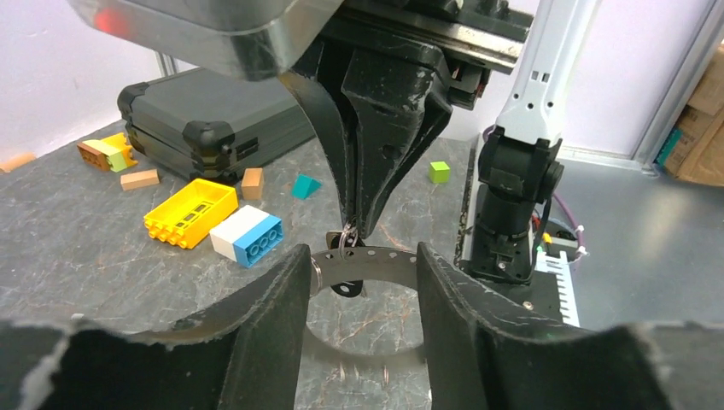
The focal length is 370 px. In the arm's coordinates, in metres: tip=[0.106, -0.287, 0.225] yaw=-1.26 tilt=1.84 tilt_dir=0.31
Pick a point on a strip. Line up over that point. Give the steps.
Strip: at (376, 260)
Where the gripper would land: (362, 252)
Error right in the image ≈ 0.007 m
Error up in the image ≈ 0.032 m, ignoring height (the point only appears below the landing spot because of the viewpoint)
Image right, in the arm's axes = (cos(yaw), sin(yaw)) = (cos(-1.26), sin(-1.26)) = (0.306, -0.952)
Image up, in the arm's axes = (-sin(yaw), cos(yaw)) = (0.952, 0.306)
Move = error right × image right + error up × image up = 0.007 × (0.306, -0.952) + 0.032 × (0.952, 0.306) = (0.033, 0.003) m
Target = tip + move = (0.106, -0.287) + (0.033, 0.003) = (0.139, -0.284) m
Distance to move = √(0.033² + 0.003²) = 0.033 m
Lined up already (within 0.02 m)? 0.033 ≥ 0.02, so no
